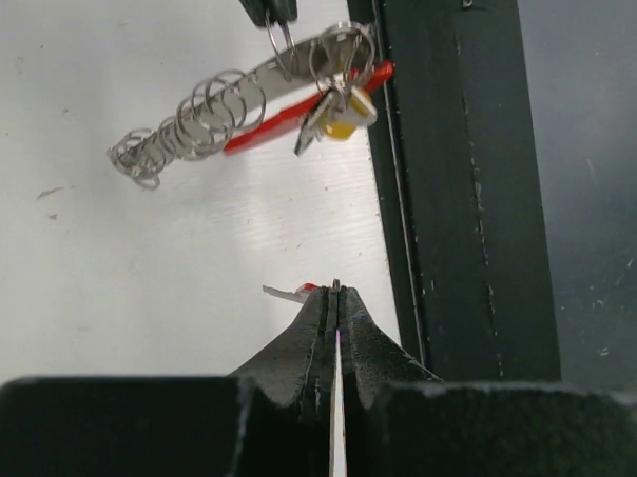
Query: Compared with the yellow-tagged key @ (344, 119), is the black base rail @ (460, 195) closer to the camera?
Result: Nope
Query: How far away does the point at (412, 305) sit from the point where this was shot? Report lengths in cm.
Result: 37.8 centimetres
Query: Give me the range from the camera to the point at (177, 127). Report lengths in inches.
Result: 8.0 inches
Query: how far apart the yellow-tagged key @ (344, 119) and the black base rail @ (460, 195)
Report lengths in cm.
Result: 22.7 centimetres
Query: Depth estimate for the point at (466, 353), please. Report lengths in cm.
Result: 38.7 centimetres
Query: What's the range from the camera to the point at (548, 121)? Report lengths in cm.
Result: 40.7 centimetres
